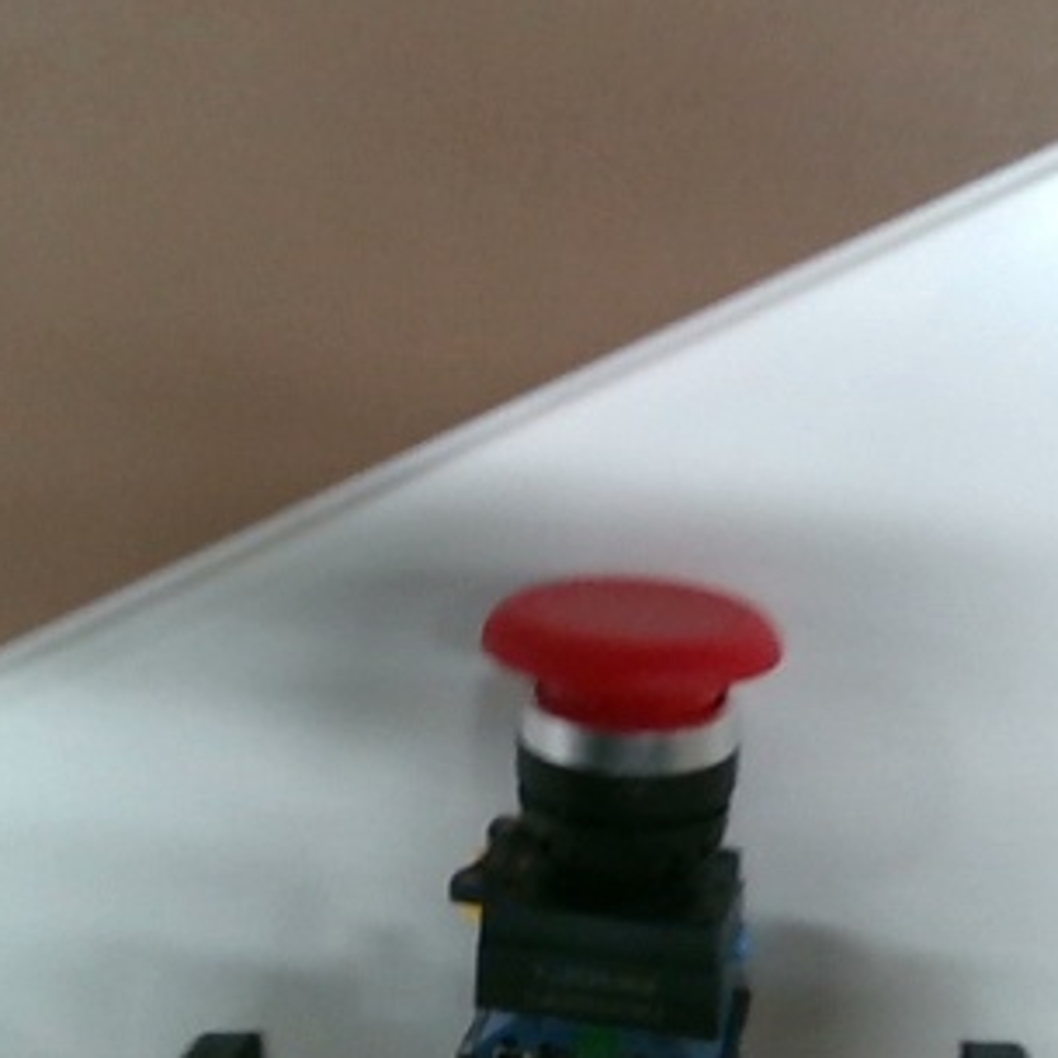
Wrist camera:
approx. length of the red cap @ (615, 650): 4.0 centimeters
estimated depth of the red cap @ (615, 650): 17.7 centimeters
